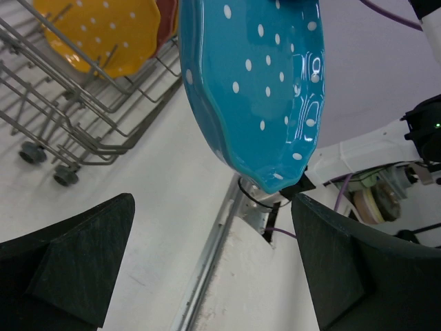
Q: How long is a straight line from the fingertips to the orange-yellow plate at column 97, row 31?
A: 41.2 centimetres
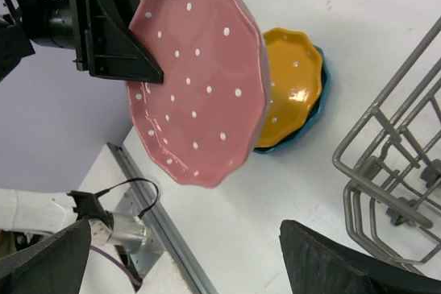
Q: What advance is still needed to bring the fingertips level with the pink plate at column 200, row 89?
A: 17.7 centimetres
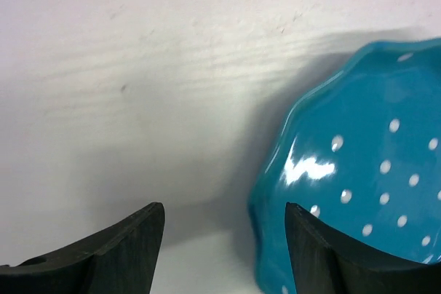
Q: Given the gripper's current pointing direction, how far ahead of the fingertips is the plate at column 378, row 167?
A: 3.7 centimetres
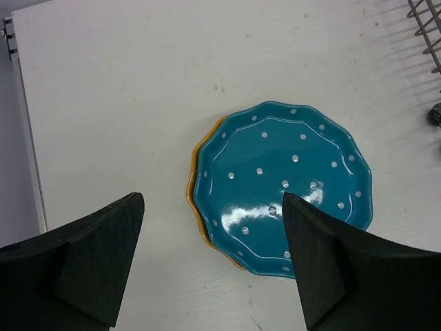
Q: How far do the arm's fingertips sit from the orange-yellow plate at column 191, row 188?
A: 14.3 centimetres
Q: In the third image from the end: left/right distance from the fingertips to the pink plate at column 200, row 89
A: 1.5 centimetres right
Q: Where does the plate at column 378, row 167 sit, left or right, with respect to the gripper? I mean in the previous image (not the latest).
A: right
